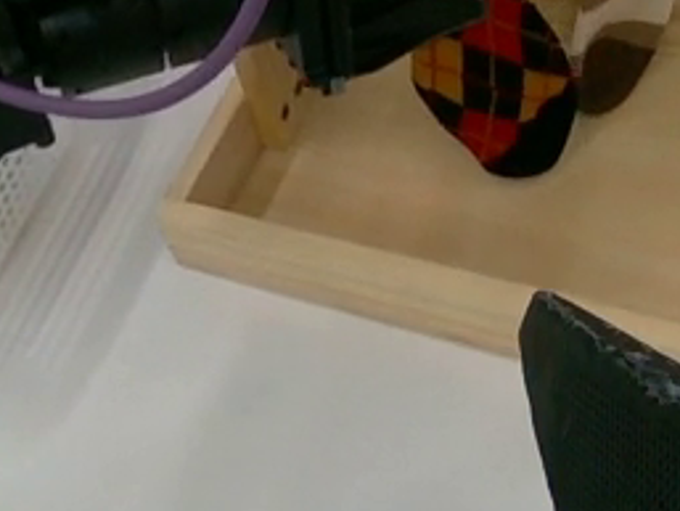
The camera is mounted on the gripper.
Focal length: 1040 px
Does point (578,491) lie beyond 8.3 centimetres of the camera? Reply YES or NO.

YES

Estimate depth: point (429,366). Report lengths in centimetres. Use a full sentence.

The camera sees point (429,366) at a depth of 56 centimetres.

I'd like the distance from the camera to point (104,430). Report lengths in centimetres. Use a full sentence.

Point (104,430) sits 57 centimetres from the camera.

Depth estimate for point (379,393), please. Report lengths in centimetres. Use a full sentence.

The estimated depth of point (379,393) from the camera is 55 centimetres.

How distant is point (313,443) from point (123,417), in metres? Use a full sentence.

In the real scene, point (123,417) and point (313,443) are separated by 0.11 metres, point to point.

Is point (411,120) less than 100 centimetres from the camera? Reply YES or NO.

YES

